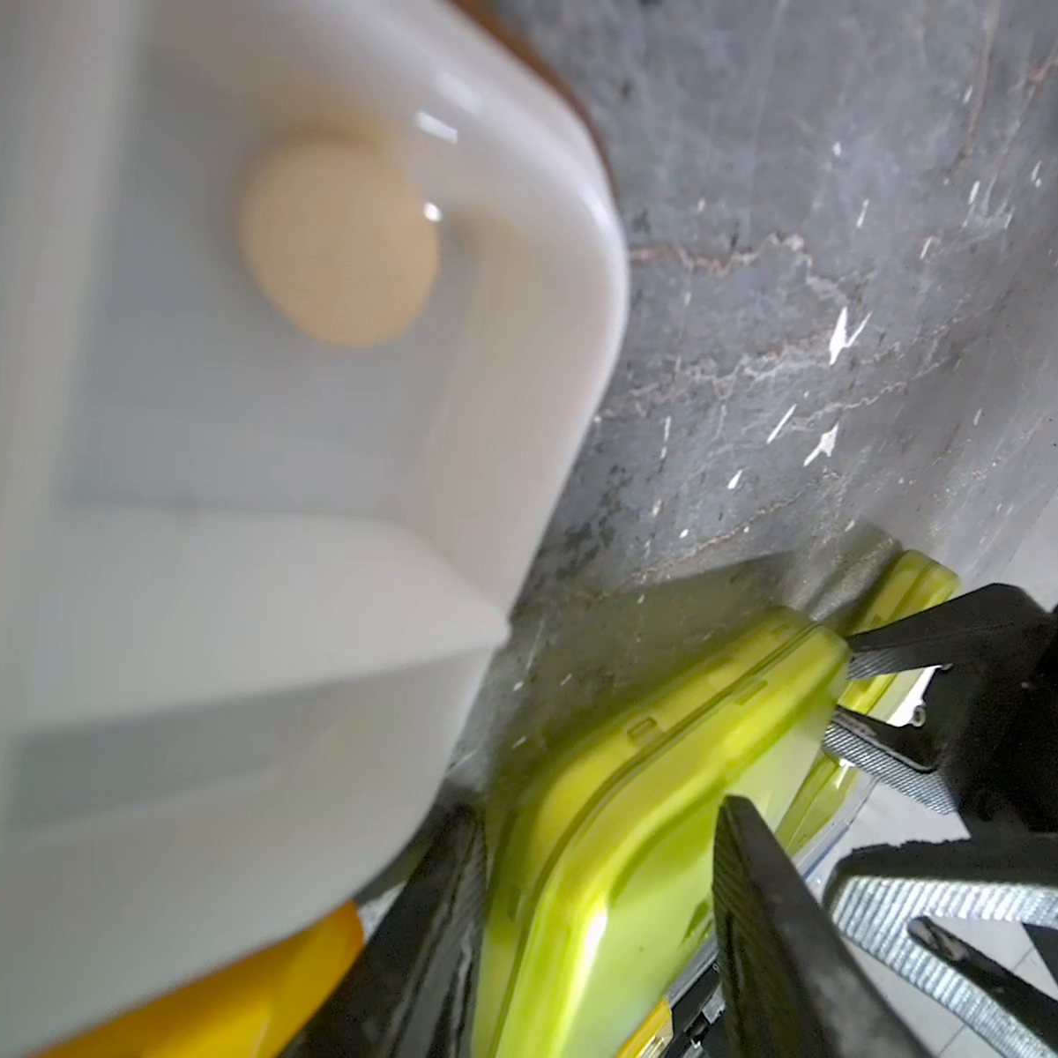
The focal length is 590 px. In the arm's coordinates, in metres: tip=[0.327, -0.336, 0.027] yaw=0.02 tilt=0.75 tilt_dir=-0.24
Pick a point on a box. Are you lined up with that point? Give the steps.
Box: pixel (604, 871)
Where the gripper would land if lowered straight down: (596, 840)
Offset right in the image ~ -0.005 m
Offset up in the image ~ 0.008 m, ignoring height (the point only appears below the landing spot because of the viewpoint)
Image right, in the arm's axes = (cos(yaw), sin(yaw)) = (cos(0.02), sin(0.02)) = (1.000, 0.020)
Image up, in the arm's axes = (-sin(yaw), cos(yaw)) = (-0.020, 1.000)
Move = offset right * image right + offset up * image up = -0.005 * (1.000, 0.020) + 0.008 * (-0.020, 1.000) = (-0.005, 0.008) m
New position = tip + move = (0.327, -0.336) + (-0.005, 0.008) = (0.322, -0.328) m
Distance to move = sqrt((-0.005)**2 + 0.008**2) = 0.009 m
Lined up (within 0.02 m)? 0.009 < 0.02, so yes
